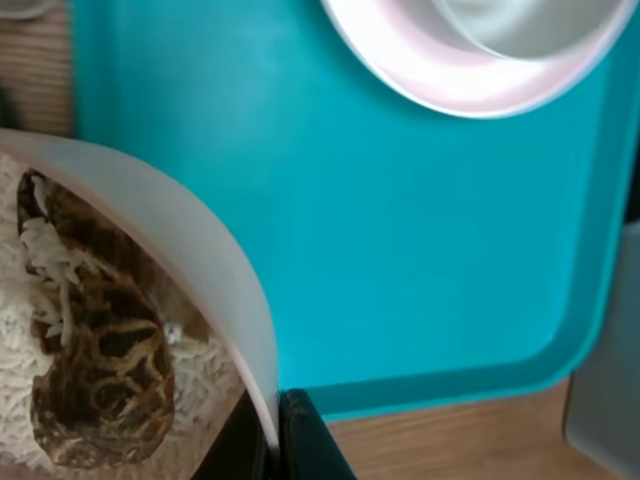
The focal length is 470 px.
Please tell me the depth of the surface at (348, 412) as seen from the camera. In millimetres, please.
270 millimetres
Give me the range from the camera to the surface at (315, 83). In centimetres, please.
23.1 centimetres
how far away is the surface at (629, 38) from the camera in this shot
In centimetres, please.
27.9 centimetres
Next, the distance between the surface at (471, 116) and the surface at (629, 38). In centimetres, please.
11.6 centimetres
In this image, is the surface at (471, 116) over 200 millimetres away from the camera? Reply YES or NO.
YES
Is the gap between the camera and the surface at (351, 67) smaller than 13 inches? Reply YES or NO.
YES
